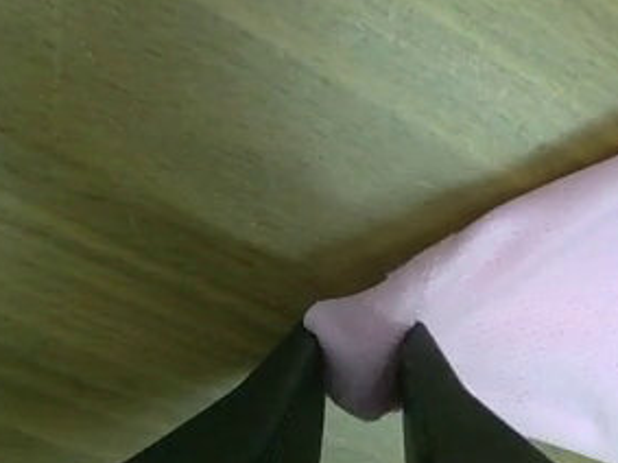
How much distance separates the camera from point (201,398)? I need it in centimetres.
Looks like 15.2 centimetres.
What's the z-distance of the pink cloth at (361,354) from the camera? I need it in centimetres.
14.5 centimetres or so.
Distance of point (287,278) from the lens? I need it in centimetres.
About 14.9 centimetres from the camera.
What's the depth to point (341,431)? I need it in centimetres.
About 16.2 centimetres from the camera.
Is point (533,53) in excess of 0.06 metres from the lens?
Yep
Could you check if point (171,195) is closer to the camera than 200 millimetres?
Yep
